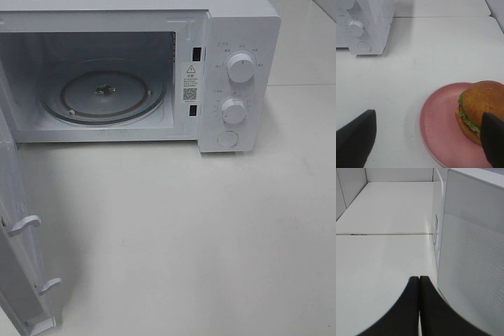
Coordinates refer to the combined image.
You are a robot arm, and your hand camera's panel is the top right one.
Input: Relative to the gripper, where exactly is the microwave @ (x=361, y=24): left/right, above/below, ahead/behind, in m? Answer in JSON. Count right and up and forward as positive.
Output: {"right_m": -0.172, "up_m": 0.044, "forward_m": 0.371}
